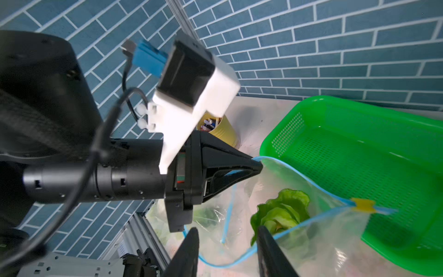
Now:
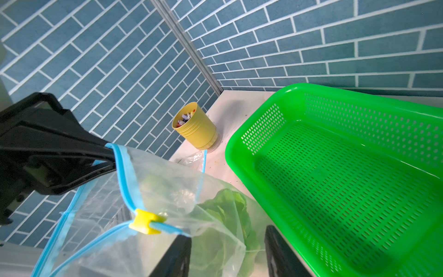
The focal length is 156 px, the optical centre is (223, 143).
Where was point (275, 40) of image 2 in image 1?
[297, 56]
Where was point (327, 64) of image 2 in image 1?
[341, 80]
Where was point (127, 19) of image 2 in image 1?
[148, 25]
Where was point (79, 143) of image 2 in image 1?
[238, 152]
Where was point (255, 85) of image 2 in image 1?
[266, 93]
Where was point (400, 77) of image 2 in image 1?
[400, 94]
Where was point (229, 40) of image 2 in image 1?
[249, 52]
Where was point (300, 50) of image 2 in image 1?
[318, 67]
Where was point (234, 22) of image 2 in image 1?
[258, 37]
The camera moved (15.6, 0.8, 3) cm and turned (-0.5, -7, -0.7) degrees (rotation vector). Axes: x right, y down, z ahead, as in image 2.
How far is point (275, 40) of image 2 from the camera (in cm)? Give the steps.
Same point in image 1: (297, 56)
Lens distortion: small, but non-square pixels can throw off triangulation
Estimated depth ≈ 45.0 cm
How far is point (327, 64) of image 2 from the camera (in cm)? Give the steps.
Same point in image 1: (341, 80)
Lens distortion: small, but non-square pixels can throw off triangulation
Estimated depth ≈ 41.4 cm
